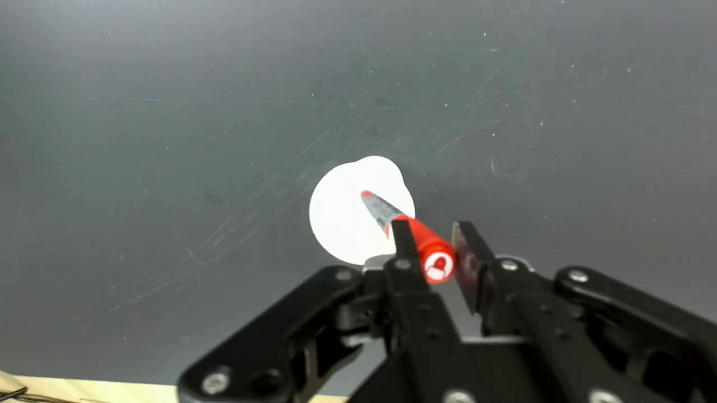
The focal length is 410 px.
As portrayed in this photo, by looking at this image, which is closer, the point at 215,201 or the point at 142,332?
the point at 215,201

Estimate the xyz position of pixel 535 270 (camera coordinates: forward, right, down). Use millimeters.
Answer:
(450, 190, 73)

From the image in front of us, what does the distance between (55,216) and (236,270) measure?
24.2 centimetres

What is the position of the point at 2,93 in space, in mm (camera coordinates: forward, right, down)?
(478, -416, -128)

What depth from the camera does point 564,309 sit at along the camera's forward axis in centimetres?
9.8

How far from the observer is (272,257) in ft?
1.615

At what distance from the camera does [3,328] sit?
0.592m

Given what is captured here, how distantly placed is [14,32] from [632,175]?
0.669 metres

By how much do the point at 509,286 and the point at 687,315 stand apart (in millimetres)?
42

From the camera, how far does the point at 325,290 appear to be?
0.371ft

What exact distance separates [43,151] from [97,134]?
8.0 cm

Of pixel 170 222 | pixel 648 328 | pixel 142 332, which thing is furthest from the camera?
pixel 142 332

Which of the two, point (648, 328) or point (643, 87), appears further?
point (643, 87)

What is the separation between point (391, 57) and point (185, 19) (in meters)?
0.215

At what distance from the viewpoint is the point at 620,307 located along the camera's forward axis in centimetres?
10.6

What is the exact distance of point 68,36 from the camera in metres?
0.445

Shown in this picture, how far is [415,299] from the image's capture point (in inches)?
4.03

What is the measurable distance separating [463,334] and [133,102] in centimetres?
46.2

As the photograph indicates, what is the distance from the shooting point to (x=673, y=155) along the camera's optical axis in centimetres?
39.3

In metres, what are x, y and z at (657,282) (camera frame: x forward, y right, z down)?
(0.434, 0.313, 0.083)

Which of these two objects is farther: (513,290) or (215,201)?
(215,201)

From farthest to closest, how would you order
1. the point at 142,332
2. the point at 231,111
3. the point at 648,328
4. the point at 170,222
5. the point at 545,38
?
the point at 142,332
the point at 170,222
the point at 231,111
the point at 545,38
the point at 648,328

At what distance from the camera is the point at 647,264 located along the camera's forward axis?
16.92 inches
